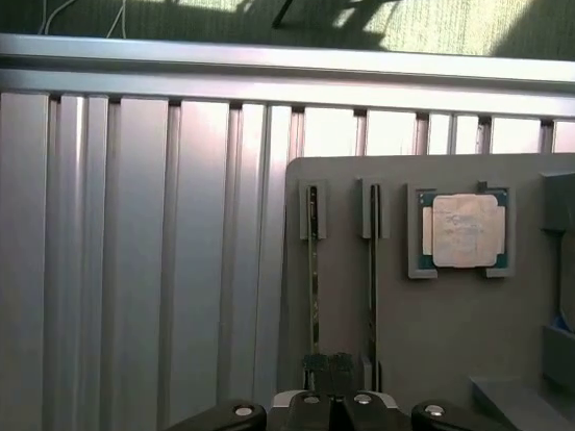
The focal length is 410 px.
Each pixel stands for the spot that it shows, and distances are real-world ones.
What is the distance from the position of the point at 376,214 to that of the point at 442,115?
8.7cm

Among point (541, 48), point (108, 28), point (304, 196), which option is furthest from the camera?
point (108, 28)

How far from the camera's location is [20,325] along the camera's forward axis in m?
0.277

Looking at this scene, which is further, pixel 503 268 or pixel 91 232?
pixel 91 232

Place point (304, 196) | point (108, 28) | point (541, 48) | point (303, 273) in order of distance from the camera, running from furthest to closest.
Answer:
point (108, 28) → point (541, 48) → point (303, 273) → point (304, 196)

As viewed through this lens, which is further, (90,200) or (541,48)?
(541,48)

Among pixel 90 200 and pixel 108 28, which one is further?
pixel 108 28

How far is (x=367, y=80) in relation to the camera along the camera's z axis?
0.870 feet

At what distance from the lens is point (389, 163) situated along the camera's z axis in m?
0.255

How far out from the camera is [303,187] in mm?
237

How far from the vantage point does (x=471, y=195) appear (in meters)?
0.238

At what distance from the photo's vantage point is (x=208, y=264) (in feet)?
0.879

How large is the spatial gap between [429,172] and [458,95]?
2.14 inches

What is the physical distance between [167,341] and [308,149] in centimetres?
15.6

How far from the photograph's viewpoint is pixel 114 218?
0.273 metres

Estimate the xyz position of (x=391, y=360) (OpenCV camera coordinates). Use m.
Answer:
(0.066, 0.092, 0.255)

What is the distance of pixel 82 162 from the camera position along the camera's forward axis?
27.4 cm

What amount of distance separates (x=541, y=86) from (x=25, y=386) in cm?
39.3

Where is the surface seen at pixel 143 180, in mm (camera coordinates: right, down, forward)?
(-93, -23, 270)

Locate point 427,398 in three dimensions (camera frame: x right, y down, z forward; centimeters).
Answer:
(8.9, 11.7, 25.4)

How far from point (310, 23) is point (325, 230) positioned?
988 mm

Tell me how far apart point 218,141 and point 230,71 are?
0.046 metres

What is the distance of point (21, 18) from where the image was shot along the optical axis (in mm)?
1138
